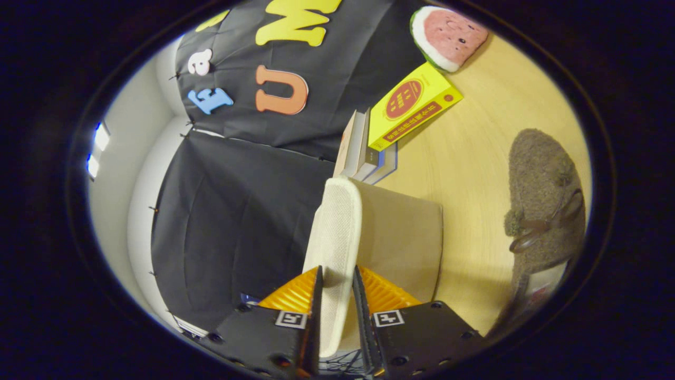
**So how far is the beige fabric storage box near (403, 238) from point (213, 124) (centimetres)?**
149.5 centimetres

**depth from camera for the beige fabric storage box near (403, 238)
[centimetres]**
16.0 centimetres

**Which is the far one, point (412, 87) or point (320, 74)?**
point (320, 74)

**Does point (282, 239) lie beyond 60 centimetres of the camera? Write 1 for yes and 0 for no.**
1

